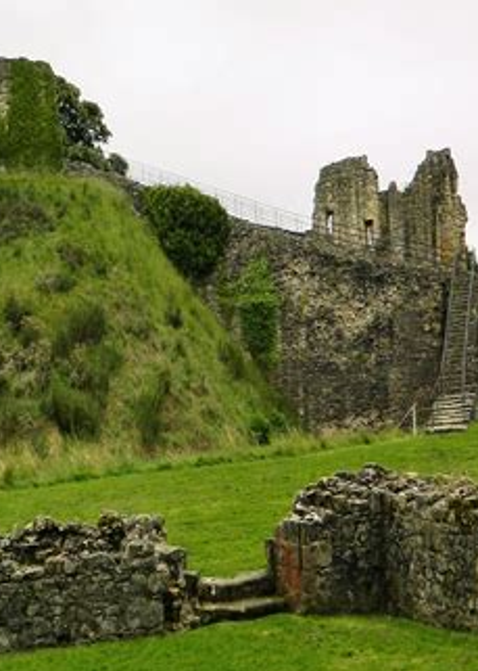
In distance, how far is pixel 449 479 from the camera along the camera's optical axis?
12.0 m

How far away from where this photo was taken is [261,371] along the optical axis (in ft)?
107

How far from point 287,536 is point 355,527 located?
2.52 feet

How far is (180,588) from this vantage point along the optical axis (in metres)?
10.7

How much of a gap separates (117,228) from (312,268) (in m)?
6.70

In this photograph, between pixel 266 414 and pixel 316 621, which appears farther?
pixel 266 414

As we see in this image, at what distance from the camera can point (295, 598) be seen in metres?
10.8

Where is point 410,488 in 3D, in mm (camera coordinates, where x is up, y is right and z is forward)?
(-1760, 1966, 11423)

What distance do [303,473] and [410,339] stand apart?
14.3 meters

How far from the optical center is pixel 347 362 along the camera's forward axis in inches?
1262

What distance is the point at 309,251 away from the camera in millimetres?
33137

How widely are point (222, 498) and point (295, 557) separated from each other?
6.07 m

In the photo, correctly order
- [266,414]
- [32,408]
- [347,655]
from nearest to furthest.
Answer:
[347,655] → [32,408] → [266,414]

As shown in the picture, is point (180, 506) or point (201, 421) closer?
point (180, 506)

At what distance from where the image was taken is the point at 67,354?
25460mm

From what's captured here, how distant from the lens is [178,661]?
9.45 metres

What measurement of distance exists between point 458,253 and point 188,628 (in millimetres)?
25462

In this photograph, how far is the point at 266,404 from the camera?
3047 cm

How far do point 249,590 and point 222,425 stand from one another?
49.4 ft

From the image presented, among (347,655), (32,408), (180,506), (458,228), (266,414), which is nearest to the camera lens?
(347,655)

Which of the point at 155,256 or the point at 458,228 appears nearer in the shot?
the point at 155,256

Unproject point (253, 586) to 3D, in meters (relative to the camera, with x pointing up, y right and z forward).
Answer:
(-2.87, 0.16, 11.20)

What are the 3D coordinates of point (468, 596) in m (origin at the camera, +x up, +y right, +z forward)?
(-2.51, 2.20, 9.56)
